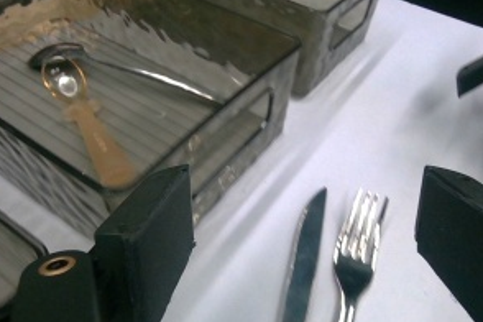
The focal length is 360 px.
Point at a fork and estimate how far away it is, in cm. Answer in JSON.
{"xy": [358, 235], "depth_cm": 22.6}
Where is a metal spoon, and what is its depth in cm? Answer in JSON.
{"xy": [63, 74], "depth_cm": 28.5}
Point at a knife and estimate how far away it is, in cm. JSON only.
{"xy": [304, 252], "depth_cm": 21.0}
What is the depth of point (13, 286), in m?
0.177
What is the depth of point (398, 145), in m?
0.287
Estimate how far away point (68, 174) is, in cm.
14.0
